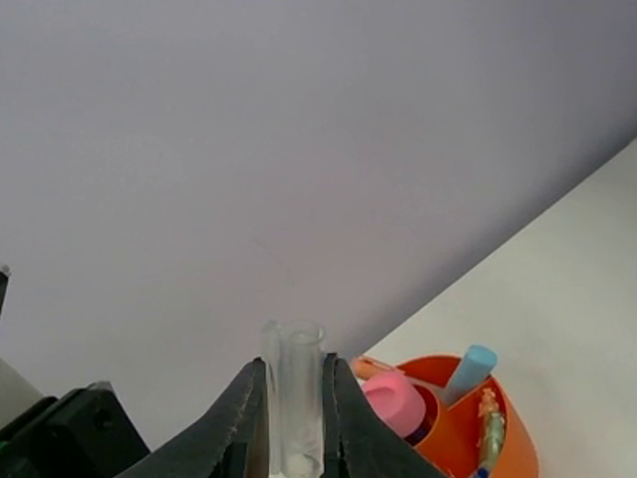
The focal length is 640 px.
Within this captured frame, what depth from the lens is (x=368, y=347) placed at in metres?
0.738

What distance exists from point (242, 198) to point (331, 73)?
142 millimetres

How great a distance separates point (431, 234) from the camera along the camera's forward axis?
70.5 centimetres

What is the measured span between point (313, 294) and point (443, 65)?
264 millimetres

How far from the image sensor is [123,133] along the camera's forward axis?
0.558 m

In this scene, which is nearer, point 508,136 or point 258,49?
point 258,49

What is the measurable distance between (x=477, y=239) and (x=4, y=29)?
504mm

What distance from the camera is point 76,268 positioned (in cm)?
59.1

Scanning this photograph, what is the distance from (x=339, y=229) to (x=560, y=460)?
0.305 meters

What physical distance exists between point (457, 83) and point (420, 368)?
0.955ft

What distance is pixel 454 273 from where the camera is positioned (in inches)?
29.00

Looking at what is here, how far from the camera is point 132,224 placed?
592mm

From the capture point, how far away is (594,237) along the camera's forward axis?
0.654m

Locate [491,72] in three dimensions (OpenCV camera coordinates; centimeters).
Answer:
(17.3, -16.6, 65.3)

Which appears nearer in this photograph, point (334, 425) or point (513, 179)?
point (334, 425)

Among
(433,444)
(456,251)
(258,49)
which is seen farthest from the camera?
(456,251)

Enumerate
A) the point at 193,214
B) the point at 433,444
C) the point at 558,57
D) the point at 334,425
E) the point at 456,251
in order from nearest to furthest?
the point at 334,425 → the point at 433,444 → the point at 193,214 → the point at 558,57 → the point at 456,251

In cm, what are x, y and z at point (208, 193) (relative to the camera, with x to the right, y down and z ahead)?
(-10.3, -4.2, 60.5)

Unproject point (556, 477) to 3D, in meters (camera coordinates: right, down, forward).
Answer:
(0.187, 0.186, 0.486)

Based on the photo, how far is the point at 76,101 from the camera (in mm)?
536

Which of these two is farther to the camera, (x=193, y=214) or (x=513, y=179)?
(x=513, y=179)

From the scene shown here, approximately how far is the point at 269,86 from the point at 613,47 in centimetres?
37.4

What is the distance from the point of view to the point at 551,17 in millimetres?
650
